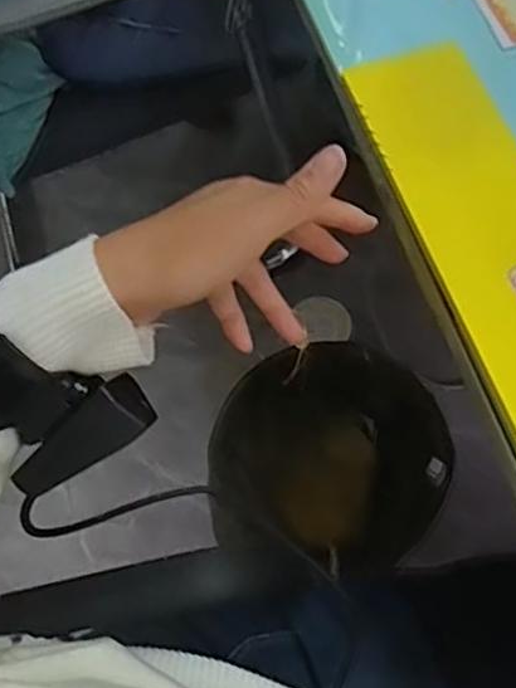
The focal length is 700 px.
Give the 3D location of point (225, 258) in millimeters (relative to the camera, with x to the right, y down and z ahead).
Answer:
(-14, -38, 309)

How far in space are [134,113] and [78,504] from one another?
0.626 m

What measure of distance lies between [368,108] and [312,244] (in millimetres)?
106

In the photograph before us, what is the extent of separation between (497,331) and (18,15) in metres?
0.557

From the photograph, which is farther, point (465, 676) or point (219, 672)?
point (465, 676)

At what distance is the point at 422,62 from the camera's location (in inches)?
18.07

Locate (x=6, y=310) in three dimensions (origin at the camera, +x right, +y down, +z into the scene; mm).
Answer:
(-108, -15, 304)

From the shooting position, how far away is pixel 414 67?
0.457m

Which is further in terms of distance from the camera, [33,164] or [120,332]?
[33,164]

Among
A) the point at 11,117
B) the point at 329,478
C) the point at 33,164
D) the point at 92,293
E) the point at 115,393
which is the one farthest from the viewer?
the point at 329,478

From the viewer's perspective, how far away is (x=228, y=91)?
0.896m

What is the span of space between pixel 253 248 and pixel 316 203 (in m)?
0.037

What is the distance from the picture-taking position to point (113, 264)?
30.1 cm

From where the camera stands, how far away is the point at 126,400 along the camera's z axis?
335 millimetres

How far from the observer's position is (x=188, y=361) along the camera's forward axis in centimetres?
125.3

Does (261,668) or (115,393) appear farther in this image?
(261,668)

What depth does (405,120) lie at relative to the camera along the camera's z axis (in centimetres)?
43.6

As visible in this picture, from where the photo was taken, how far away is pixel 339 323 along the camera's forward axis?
108.6 cm

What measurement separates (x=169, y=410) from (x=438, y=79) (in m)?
0.863

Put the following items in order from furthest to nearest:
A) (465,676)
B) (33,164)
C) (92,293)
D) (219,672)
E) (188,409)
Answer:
(188,409) > (33,164) > (465,676) > (219,672) > (92,293)

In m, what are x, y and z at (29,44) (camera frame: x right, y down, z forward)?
(-0.256, -0.336, 0.796)

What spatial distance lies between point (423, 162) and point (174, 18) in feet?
1.646

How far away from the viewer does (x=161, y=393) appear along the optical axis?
1233 mm
